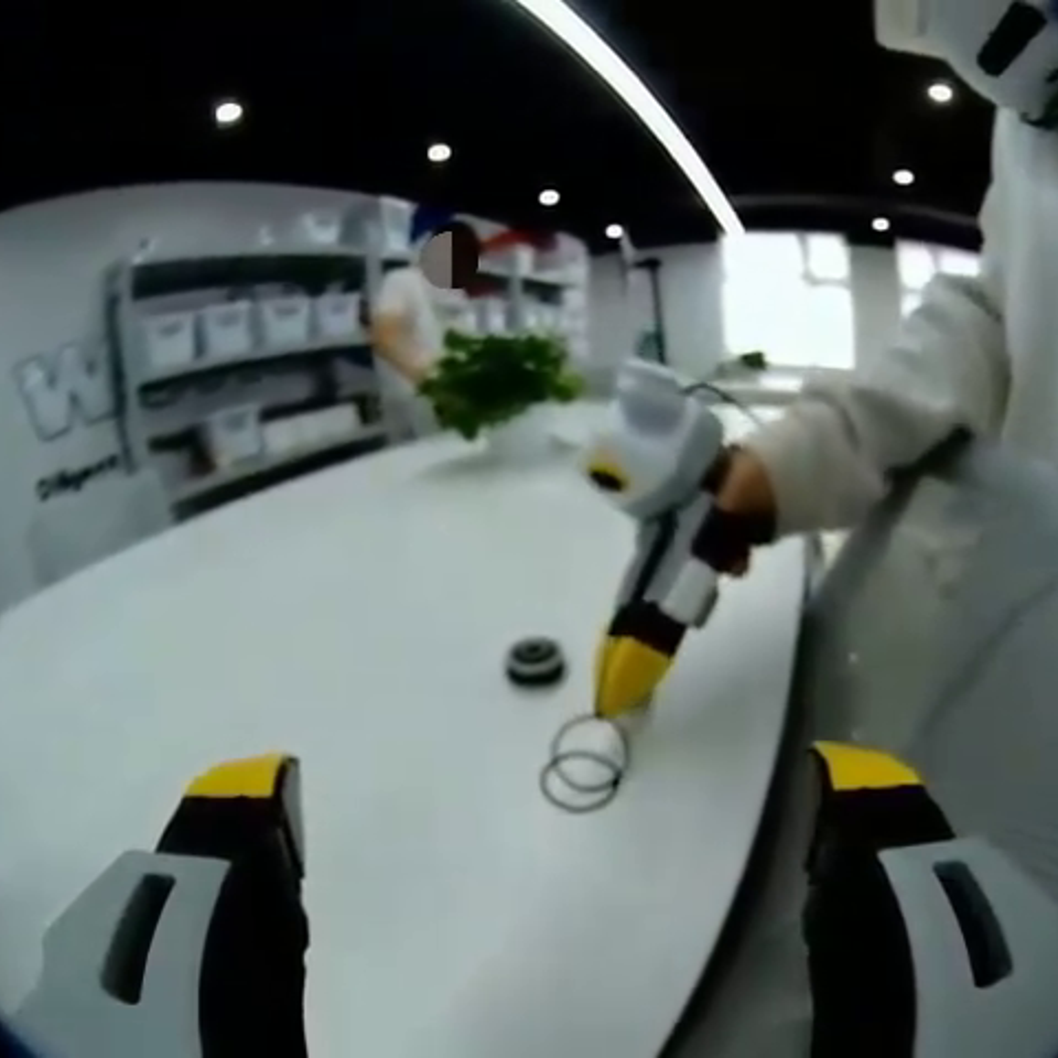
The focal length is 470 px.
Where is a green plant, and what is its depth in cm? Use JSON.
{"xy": [486, 380], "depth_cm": 90.6}
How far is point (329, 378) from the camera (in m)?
2.76
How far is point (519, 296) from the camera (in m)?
3.49
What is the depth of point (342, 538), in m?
0.66
